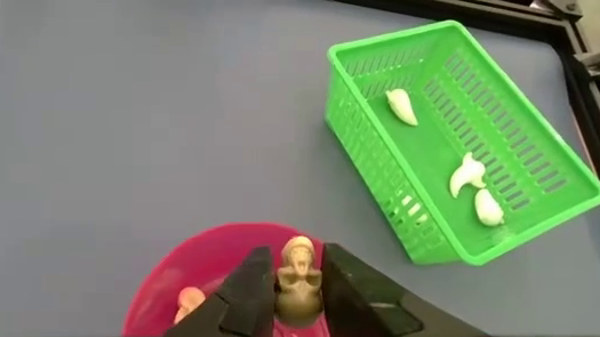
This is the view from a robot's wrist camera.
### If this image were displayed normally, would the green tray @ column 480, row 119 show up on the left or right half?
Right

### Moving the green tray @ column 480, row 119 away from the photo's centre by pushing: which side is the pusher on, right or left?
Left

